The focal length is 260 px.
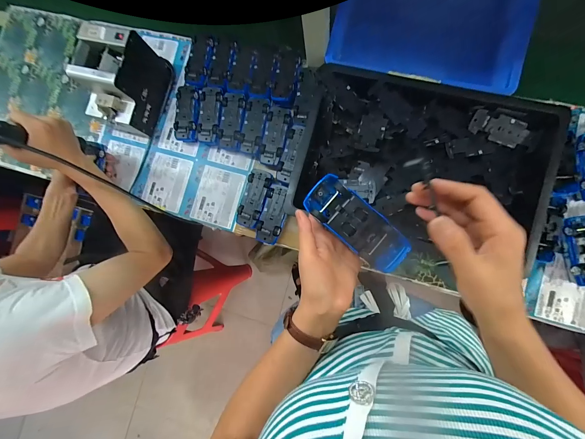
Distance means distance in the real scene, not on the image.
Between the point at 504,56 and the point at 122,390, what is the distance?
1.855 meters

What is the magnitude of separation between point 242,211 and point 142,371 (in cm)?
125.2

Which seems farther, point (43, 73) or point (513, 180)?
point (43, 73)

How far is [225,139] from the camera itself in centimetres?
62.2

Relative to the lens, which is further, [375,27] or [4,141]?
[375,27]

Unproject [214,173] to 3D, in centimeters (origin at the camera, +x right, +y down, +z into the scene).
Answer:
(-19.3, -11.3, 65.4)

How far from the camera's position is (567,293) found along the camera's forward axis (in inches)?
20.56

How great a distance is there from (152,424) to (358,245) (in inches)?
66.56

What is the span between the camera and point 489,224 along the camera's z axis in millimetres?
217

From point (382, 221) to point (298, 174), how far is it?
0.253 m

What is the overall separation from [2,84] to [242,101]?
2.921 ft

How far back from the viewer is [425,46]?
637mm

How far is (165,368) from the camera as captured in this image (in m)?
1.424

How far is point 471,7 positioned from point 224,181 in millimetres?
718

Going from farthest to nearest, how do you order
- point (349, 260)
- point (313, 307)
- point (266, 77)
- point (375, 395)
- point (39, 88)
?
point (39, 88) > point (266, 77) > point (349, 260) > point (313, 307) > point (375, 395)

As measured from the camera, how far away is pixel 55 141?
0.492 m

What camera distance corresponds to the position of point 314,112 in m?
0.541

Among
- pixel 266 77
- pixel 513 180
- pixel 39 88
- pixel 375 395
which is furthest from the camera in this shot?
pixel 39 88

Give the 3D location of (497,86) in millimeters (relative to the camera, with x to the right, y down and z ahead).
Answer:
(412, -267, 533)

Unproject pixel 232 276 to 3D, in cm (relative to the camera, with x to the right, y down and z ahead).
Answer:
(-26.6, 25.4, 116.9)

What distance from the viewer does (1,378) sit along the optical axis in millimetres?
368

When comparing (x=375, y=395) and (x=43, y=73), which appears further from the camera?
(x=43, y=73)

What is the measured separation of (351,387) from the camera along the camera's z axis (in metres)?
0.208
